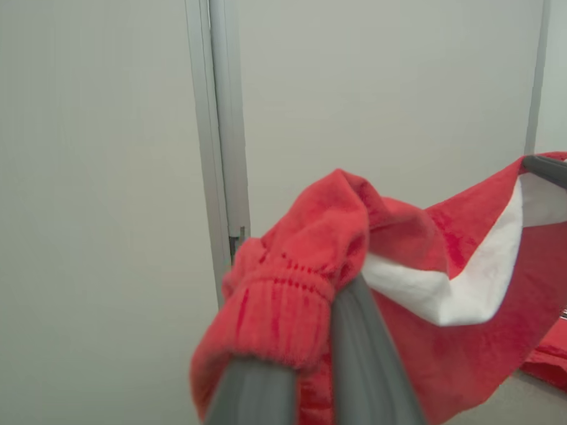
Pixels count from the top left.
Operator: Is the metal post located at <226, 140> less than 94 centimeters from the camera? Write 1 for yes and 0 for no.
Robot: 1
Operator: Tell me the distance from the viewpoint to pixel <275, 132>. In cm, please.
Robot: It's 49.9 centimeters away.
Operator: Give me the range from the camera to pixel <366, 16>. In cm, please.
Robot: Its depth is about 53.3 centimeters.
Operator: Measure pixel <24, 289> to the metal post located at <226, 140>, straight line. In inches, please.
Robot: About 12.2 inches.
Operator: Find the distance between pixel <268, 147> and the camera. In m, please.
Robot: Its depth is about 0.500 meters.
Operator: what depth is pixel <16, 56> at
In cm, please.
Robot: About 34.2 centimeters.
